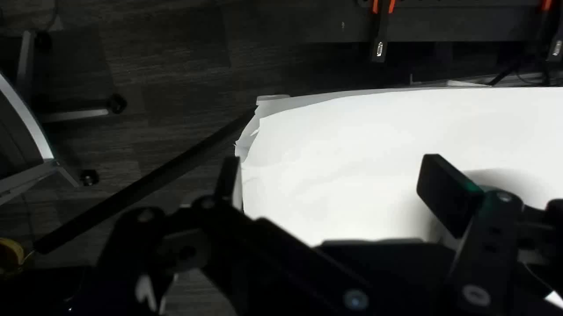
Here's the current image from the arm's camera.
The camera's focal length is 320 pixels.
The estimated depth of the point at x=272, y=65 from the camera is 1.266m.
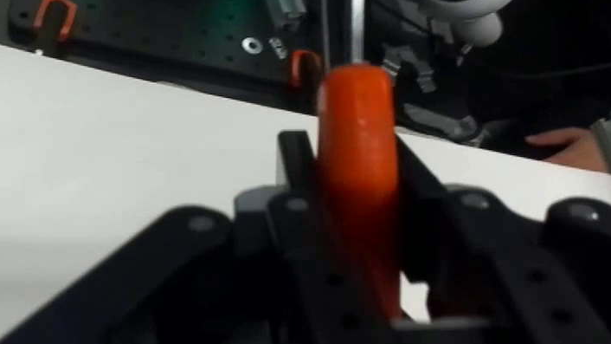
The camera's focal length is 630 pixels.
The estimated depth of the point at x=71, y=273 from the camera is 0.372m.
